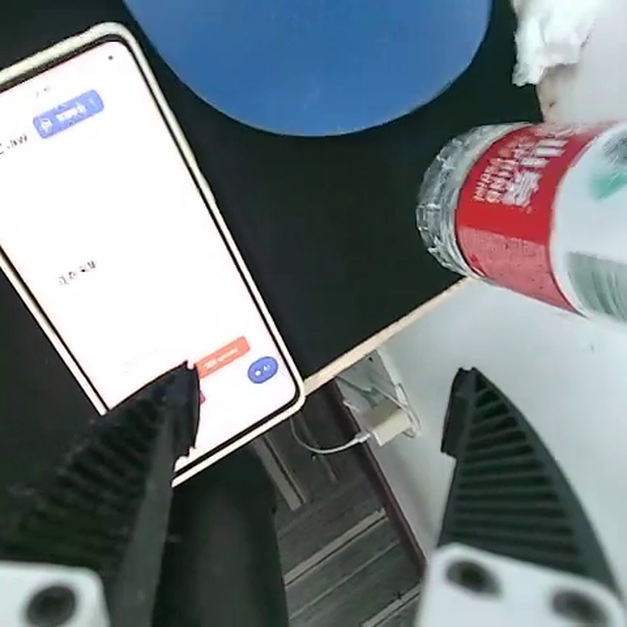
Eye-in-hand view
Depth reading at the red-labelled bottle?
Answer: Approx. 0.179 metres
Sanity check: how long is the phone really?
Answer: Approx. 0.165 metres
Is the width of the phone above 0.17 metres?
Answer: No
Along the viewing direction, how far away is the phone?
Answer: Approx. 0.211 metres
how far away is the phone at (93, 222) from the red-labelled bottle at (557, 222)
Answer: Approx. 0.152 metres
